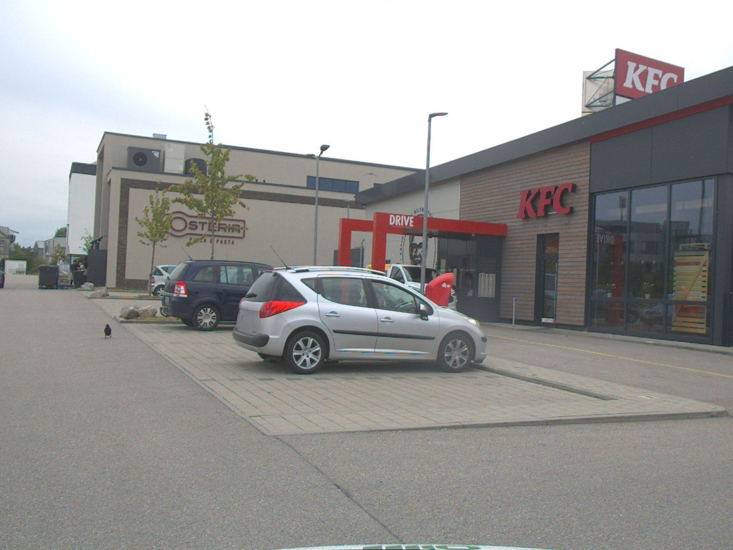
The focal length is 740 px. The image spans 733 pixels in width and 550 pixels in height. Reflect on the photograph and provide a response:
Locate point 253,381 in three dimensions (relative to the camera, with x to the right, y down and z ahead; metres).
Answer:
(-1.48, 1.33, 9.73)

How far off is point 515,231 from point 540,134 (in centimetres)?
345

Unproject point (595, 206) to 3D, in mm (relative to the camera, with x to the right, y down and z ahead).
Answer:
(7049, -2006, 22654)

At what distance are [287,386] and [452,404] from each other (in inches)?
86.9

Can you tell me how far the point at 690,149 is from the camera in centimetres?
1919

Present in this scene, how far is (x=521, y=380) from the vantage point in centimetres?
1110

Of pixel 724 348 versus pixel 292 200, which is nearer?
pixel 724 348

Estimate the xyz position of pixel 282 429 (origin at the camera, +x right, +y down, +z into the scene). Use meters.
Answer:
(-0.76, 1.34, 6.79)

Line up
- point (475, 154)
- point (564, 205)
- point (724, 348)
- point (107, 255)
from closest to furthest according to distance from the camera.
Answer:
point (724, 348) → point (564, 205) → point (475, 154) → point (107, 255)

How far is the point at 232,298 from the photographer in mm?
17778

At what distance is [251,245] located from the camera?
47864 mm

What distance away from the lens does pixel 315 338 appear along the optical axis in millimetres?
10787

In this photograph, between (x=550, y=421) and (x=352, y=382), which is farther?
(x=352, y=382)

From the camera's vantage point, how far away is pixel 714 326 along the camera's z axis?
18372mm

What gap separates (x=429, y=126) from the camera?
21260 millimetres

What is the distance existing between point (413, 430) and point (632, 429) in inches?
94.4

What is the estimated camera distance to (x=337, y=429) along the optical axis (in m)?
6.81

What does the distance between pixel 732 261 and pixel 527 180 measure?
8.85 m

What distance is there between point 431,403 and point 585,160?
16.4 meters

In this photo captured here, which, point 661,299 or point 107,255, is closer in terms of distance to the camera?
point 661,299

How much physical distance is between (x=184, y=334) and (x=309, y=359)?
648 cm

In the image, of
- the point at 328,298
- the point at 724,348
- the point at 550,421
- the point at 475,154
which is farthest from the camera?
the point at 475,154

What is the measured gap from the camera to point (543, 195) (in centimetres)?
2459
